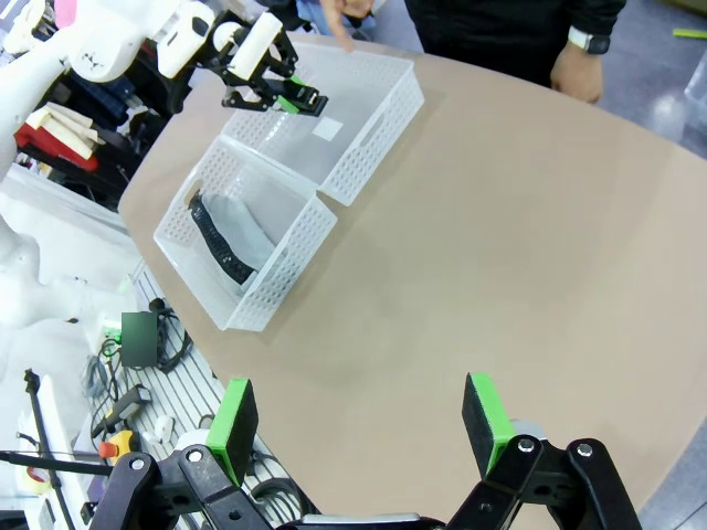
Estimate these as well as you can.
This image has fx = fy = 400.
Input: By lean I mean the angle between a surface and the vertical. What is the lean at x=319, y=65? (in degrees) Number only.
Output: 9
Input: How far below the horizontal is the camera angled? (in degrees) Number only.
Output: 54
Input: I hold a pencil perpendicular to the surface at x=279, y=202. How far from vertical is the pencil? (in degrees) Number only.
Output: 1
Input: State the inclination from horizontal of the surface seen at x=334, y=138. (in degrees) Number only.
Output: 1
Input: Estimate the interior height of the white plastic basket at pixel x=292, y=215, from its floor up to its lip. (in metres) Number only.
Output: 0.071
